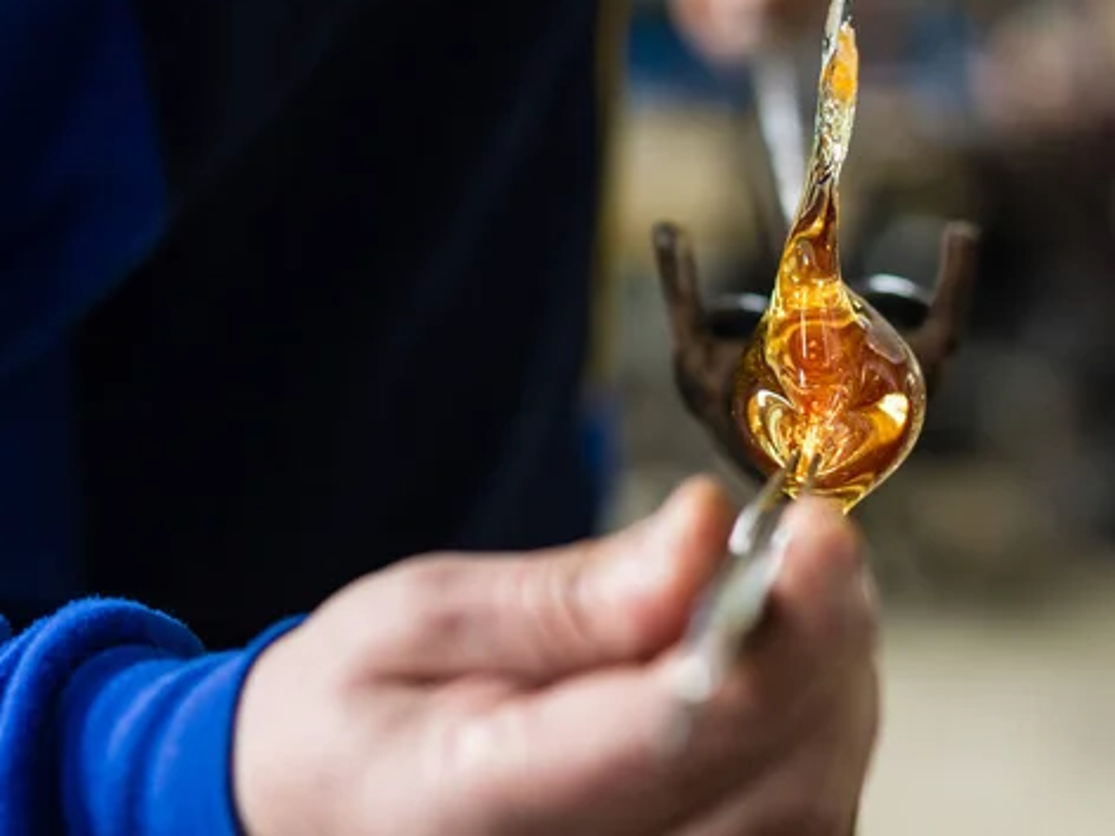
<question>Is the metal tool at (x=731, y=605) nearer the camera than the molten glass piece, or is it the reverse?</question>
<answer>The metal tool.</answer>
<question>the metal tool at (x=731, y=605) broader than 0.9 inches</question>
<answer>No.</answer>
